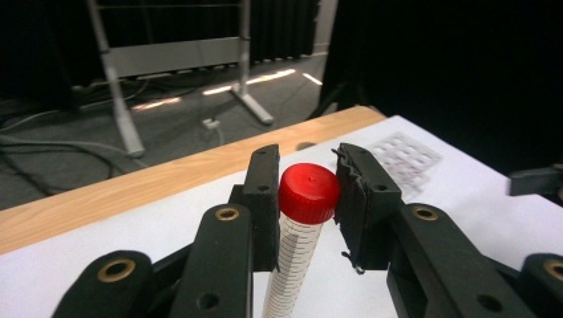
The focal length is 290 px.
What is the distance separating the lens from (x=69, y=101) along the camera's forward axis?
1.375 metres

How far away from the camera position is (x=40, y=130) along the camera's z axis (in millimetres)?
1487

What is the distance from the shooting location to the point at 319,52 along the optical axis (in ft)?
9.354

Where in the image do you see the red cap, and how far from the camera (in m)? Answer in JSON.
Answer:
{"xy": [307, 192], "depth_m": 0.090}

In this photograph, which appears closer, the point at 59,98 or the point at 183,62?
the point at 59,98

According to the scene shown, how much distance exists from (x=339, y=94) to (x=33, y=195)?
150.2cm

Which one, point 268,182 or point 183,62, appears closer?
point 268,182

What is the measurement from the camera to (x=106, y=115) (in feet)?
5.411

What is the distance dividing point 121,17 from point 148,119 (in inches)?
22.94

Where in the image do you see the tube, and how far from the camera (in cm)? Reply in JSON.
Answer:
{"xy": [292, 272], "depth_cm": 12.3}

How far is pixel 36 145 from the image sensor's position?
54.91 inches

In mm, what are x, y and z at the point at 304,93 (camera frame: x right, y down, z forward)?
(170, -487, 2116)

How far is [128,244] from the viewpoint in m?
0.336

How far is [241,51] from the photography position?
5.748 ft

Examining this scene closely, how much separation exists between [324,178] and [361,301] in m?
0.269

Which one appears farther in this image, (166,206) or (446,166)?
(446,166)

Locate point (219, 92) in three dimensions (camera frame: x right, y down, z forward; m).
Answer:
(-0.428, -0.469, 1.999)

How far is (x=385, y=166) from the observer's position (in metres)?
0.392

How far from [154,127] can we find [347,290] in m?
1.526
